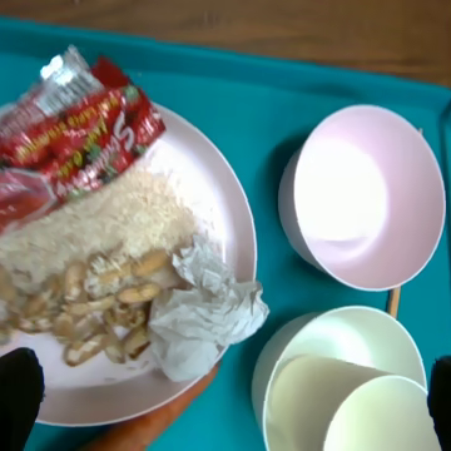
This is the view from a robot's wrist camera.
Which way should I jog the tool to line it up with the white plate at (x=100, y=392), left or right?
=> left
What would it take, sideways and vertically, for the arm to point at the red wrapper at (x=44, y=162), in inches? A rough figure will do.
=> 4 inches to the left, 0 inches up
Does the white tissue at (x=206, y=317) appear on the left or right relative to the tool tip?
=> left
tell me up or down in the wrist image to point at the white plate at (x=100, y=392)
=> down
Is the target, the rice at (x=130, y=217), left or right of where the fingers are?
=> left
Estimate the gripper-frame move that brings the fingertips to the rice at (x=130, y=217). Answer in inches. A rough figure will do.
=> 2 inches to the left, 1 inch down, 6 inches forward
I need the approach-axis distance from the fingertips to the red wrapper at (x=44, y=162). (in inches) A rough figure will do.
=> 5 inches
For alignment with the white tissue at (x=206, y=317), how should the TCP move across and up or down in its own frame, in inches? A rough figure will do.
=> 1 inch to the left, 3 inches down
